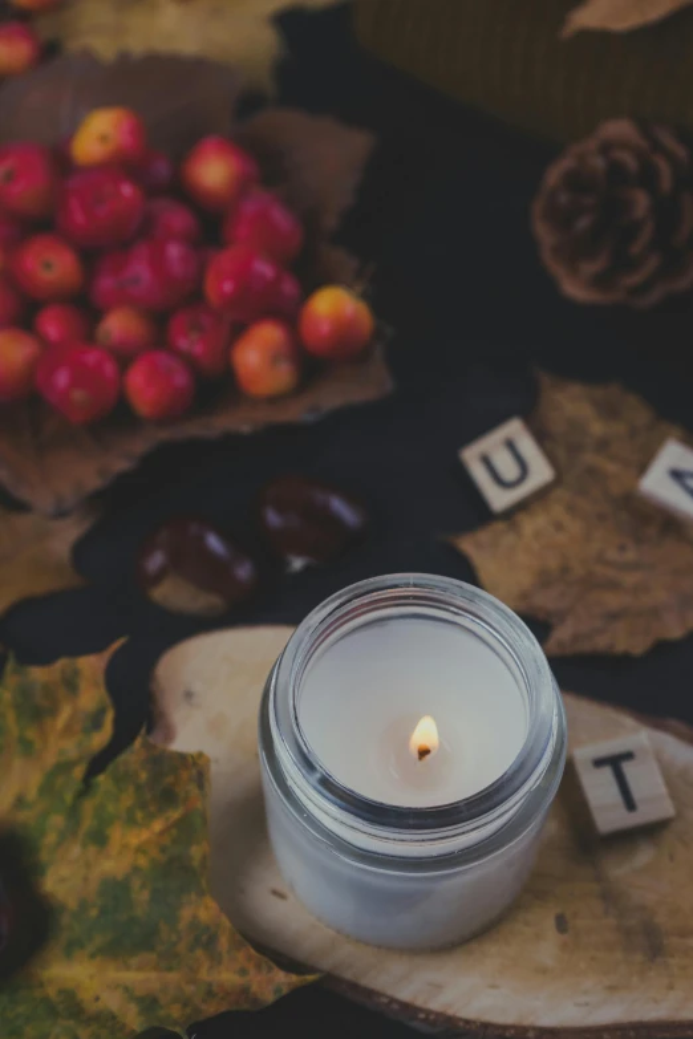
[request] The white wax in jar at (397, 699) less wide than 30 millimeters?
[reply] nope
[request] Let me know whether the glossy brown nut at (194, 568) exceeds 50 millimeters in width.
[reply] nope
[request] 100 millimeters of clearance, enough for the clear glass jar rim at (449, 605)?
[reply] yep
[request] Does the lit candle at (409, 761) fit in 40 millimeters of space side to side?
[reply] nope
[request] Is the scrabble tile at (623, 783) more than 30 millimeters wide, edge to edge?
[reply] nope
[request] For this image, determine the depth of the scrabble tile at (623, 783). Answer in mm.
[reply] 395
